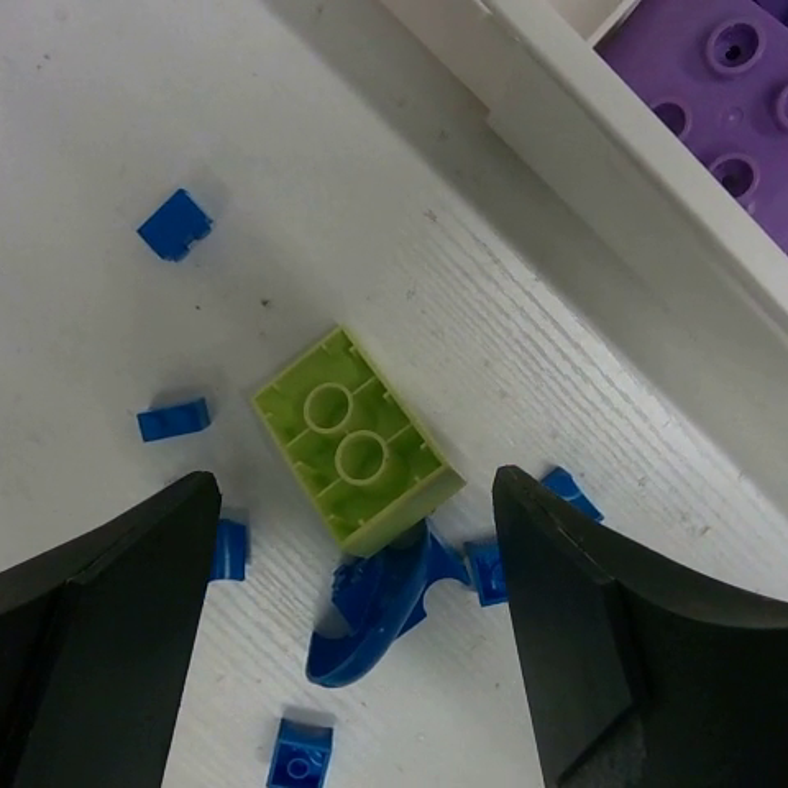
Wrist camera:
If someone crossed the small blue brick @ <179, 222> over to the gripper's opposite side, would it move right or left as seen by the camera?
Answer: Right.
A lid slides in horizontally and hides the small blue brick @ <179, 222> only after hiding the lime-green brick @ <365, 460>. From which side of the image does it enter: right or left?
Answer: Right.
